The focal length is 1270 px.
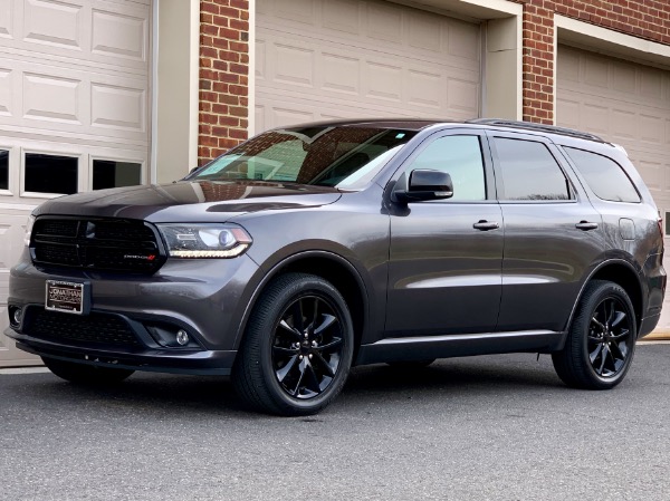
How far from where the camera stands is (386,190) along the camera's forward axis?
23.7 feet

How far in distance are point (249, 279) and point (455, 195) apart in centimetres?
183

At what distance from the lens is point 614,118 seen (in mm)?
15453

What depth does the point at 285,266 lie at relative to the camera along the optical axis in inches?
260

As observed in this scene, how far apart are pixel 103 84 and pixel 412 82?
3836 millimetres

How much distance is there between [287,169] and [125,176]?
3.13 meters

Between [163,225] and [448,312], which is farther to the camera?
[448,312]

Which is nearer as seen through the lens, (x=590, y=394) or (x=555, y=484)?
(x=555, y=484)

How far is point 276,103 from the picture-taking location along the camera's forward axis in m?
11.6

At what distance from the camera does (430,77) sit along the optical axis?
13172 mm

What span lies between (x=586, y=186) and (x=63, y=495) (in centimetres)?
516

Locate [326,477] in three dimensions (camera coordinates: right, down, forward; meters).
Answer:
(-0.03, 0.93, 5.21)

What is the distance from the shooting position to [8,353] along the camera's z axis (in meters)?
9.50

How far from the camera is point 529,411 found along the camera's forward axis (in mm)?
7539

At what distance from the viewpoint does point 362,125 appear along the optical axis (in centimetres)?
801

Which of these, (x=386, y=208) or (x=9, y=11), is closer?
(x=386, y=208)

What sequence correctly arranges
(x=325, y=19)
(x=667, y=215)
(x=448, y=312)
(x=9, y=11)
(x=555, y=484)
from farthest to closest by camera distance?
1. (x=667, y=215)
2. (x=325, y=19)
3. (x=9, y=11)
4. (x=448, y=312)
5. (x=555, y=484)

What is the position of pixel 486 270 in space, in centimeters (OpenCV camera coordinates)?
(92, 12, 777)

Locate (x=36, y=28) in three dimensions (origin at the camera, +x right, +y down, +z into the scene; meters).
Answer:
(-2.29, -1.71, 9.77)

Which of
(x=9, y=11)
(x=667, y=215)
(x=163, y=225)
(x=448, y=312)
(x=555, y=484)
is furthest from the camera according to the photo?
(x=667, y=215)

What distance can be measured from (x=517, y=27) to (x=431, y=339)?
22.7 ft

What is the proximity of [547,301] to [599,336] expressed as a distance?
2.45 ft

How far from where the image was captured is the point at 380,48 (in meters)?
12.6
